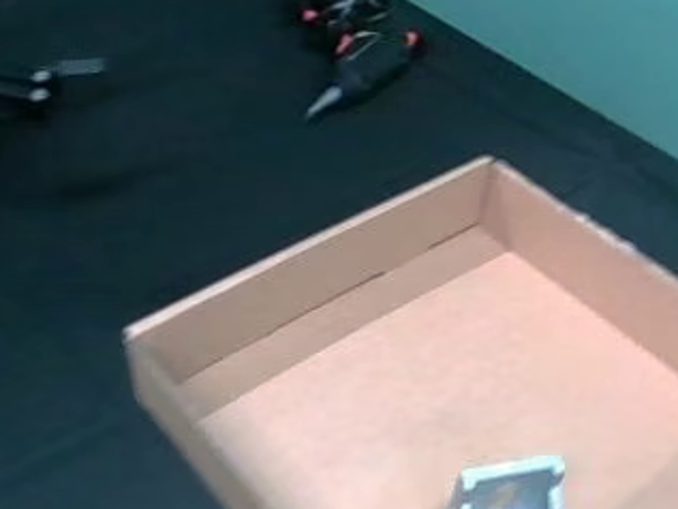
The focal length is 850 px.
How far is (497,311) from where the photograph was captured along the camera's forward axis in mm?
396

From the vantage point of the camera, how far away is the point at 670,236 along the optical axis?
1.467 ft

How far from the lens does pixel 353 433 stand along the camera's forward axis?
338 millimetres

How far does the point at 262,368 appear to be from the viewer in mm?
359

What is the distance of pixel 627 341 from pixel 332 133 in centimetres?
20.4

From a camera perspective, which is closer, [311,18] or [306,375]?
[306,375]

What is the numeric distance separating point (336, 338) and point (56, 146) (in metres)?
0.212

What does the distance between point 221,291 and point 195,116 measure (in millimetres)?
195

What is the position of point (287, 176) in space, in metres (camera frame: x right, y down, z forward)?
(-0.029, -0.043, 0.466)

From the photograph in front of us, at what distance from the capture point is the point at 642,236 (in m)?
0.446

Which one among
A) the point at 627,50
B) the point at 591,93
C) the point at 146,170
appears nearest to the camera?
the point at 146,170

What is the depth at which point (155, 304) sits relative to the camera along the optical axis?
0.386m

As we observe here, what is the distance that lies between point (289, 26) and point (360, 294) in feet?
0.871

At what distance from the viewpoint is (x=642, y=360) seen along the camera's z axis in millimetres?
380

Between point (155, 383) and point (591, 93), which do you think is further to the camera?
point (591, 93)

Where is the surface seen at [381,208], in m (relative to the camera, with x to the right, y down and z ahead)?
(0.019, -0.021, 0.386)

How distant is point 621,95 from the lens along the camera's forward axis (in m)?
0.857

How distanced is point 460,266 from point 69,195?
20.7 centimetres

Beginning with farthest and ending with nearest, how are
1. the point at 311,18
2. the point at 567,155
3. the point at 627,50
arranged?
the point at 627,50
the point at 311,18
the point at 567,155

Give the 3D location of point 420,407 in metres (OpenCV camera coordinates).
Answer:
(0.033, 0.063, 0.351)

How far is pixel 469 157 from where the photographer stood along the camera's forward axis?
48.9 cm

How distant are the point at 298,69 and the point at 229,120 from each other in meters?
0.073
